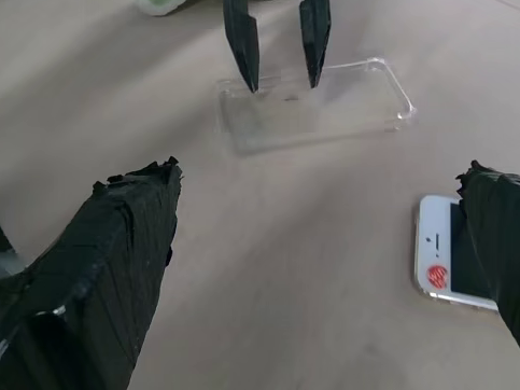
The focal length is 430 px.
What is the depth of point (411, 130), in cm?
26.0
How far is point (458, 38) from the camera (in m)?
0.312
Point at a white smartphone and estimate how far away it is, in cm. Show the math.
Position in the image: (449, 276)
Endpoints: (421, 200), (459, 302)
Apparent size = √((459 − 421)² + (302 − 200)²) = 109 px
Real size ≈ 5.3 cm
Depth = focal length × real size / apparent size = 430 × 5.3 / 109 = 20.9 cm
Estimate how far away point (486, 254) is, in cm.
9.0
